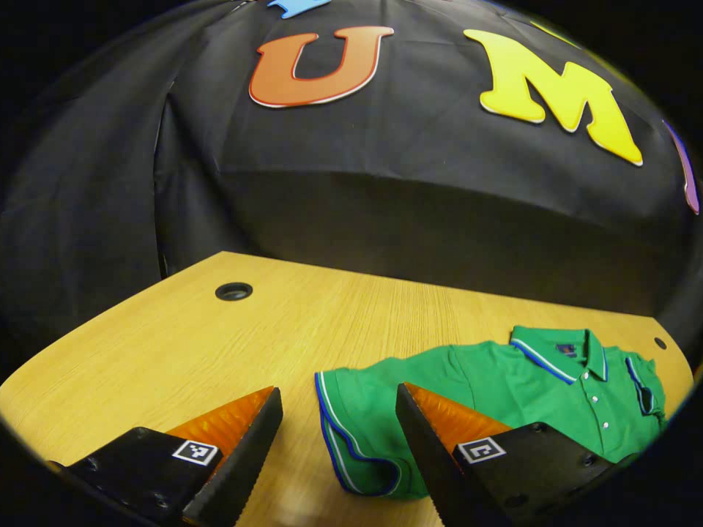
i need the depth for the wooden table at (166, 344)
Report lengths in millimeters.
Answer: 170 millimeters
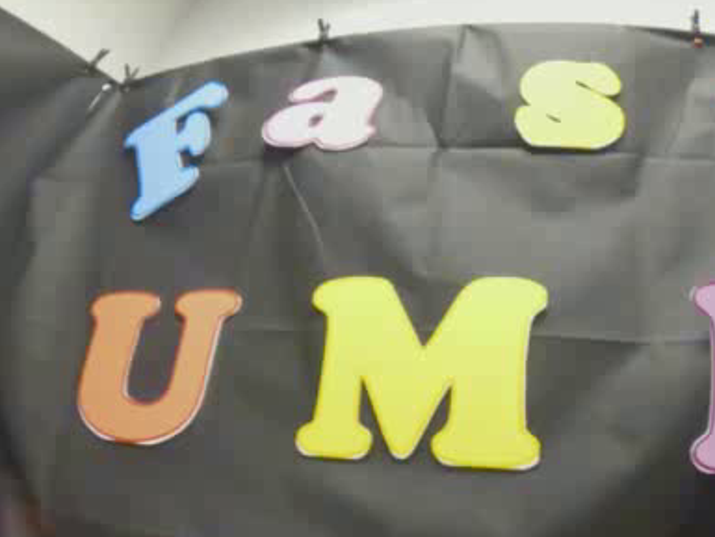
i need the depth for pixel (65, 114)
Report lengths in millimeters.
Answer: 1441 millimeters
